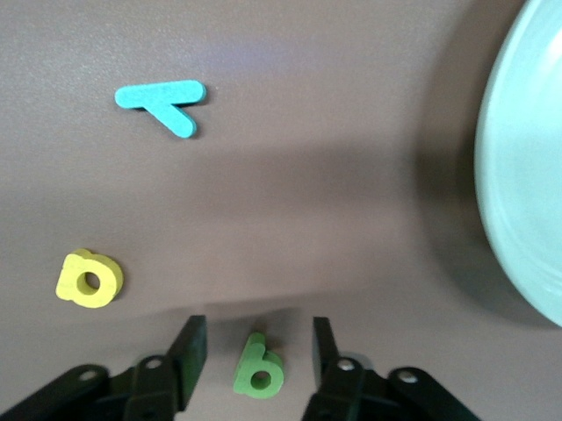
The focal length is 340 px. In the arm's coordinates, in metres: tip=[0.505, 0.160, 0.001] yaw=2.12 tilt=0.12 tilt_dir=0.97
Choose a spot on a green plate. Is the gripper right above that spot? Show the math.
Green plate: pixel (528, 175)
Spot straight below the gripper: (260, 326)
Gap right in the picture ≈ 0.125 m
Gap up in the picture ≈ 0.074 m
Picture right, in the arm's axes = (cos(yaw), sin(yaw)) = (cos(2.12), sin(2.12)) = (-0.522, 0.853)
Picture up, in the arm's axes = (-sin(yaw), cos(yaw)) = (-0.853, -0.522)
Move = gap right × picture right + gap up × picture up = 0.125 × (-0.522, 0.853) + 0.074 × (-0.853, -0.522) = (-0.128, 0.068) m
Goal = tip + move = (0.505, 0.160) + (-0.128, 0.068) = (0.377, 0.228) m
Distance to move = √((-0.128)² + 0.068²) = 0.145 m
Lined up (within 0.02 m)? 0.145 ≥ 0.02, so no
